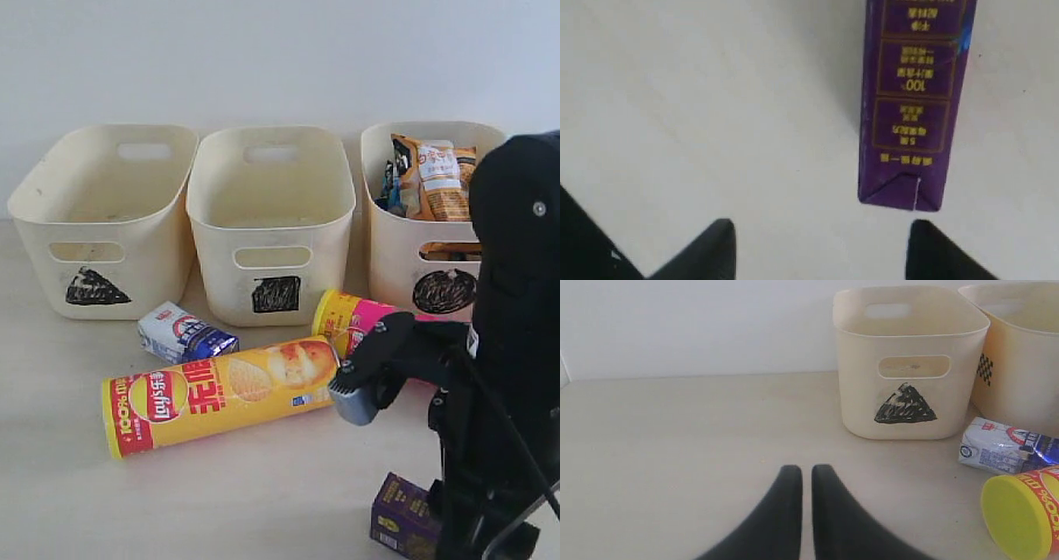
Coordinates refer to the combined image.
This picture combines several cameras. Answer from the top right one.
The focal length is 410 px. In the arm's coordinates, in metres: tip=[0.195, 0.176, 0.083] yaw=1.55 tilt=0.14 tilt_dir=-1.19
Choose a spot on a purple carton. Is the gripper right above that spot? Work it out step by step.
Purple carton: pixel (918, 82)
Where the gripper would land: (846, 129)
Offset right in the image ≈ 0.026 m
Offset up in the image ≈ 0.041 m
Image right, in the arm's axes = (cos(yaw), sin(yaw)) = (cos(1.55), sin(1.55)) = (0.021, 1.000)
Image up, in the arm's axes = (-sin(yaw), cos(yaw)) = (-1.000, 0.021)
Move = offset right × image right + offset up × image up = 0.026 × (0.021, 1.000) + 0.041 × (-1.000, 0.021) = (-0.040, 0.027) m
Target = tip + move = (0.195, 0.176) + (-0.040, 0.027) = (0.155, 0.203) m
Distance to move = √((-0.040)² + 0.027²) = 0.048 m
Lined up (within 0.02 m)? 0.048 ≥ 0.02, so no
